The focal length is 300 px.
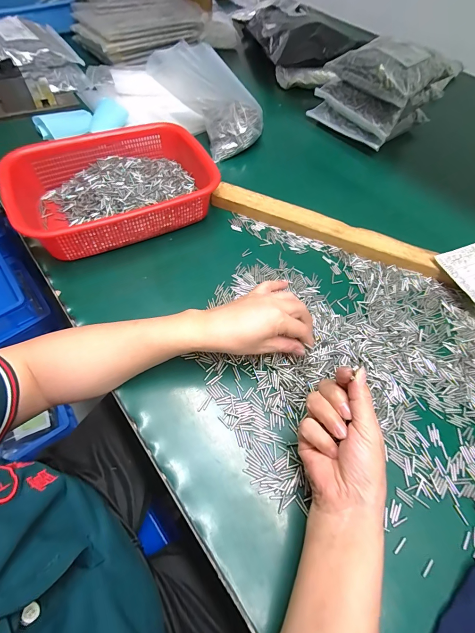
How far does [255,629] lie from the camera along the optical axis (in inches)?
10.05

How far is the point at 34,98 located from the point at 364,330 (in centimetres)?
78.8

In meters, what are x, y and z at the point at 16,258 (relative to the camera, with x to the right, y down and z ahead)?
(-0.794, -0.212, 1.071)

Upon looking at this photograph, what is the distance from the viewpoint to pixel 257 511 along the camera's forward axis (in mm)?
299

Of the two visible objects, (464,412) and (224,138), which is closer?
(464,412)

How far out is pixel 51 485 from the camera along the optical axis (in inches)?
9.58

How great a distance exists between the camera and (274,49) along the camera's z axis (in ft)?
2.38

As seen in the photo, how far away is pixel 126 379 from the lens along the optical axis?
1.103ft

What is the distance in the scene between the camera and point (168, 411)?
340mm

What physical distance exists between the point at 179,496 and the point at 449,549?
10.19 inches

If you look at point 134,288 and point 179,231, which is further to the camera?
point 179,231

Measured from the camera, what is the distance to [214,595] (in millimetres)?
406

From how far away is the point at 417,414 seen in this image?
355mm

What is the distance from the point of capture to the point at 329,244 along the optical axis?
479 millimetres

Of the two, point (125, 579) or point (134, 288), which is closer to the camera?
point (125, 579)

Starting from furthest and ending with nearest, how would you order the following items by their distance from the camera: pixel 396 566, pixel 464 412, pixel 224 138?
pixel 224 138, pixel 464 412, pixel 396 566

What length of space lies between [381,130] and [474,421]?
0.54 metres

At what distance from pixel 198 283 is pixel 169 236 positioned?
0.11m

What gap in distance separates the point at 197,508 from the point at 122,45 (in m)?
0.98

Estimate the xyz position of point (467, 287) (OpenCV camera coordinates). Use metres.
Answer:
(0.320, -0.041, 0.420)

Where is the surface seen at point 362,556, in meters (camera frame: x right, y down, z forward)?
(0.093, 0.179, 0.231)

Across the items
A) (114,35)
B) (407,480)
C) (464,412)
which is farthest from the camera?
(114,35)

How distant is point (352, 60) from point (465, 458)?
696 millimetres
